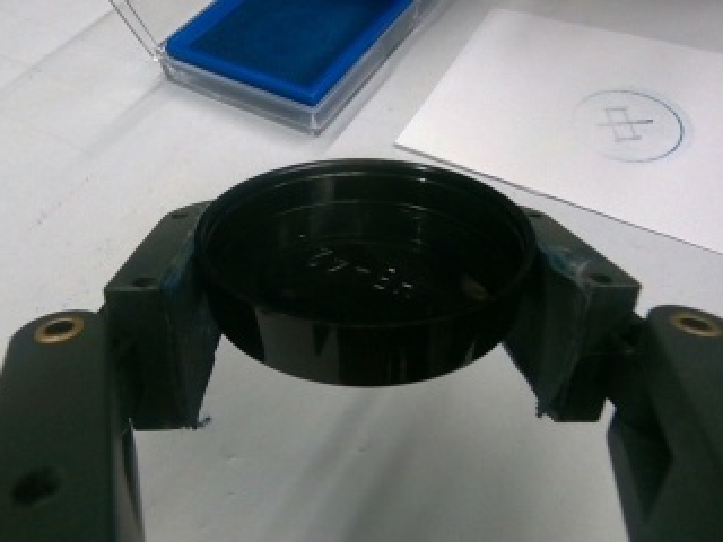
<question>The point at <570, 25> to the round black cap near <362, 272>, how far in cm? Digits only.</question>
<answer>19.7</answer>
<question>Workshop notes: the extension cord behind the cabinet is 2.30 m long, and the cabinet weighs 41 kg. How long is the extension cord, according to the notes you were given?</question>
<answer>The notes say the extension cord is 2.30 m long.</answer>
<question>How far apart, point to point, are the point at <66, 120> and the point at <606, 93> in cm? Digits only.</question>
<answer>23.5</answer>
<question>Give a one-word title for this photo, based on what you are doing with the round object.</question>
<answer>Gripping</answer>
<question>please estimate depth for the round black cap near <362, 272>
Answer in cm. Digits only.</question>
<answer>10.3</answer>
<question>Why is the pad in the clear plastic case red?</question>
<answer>The pad in the clear case is actually blue, not red.</answer>
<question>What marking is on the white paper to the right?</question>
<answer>A circle with crossed lines inside</answer>
